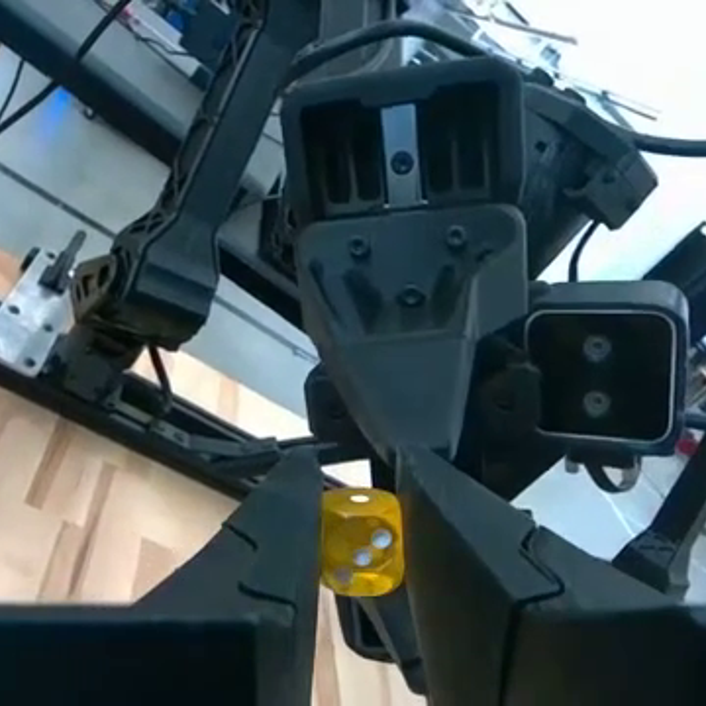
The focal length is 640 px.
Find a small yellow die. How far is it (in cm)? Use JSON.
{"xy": [361, 544], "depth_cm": 9.9}
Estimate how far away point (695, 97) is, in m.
3.218
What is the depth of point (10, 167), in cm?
254.0
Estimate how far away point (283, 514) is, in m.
0.077
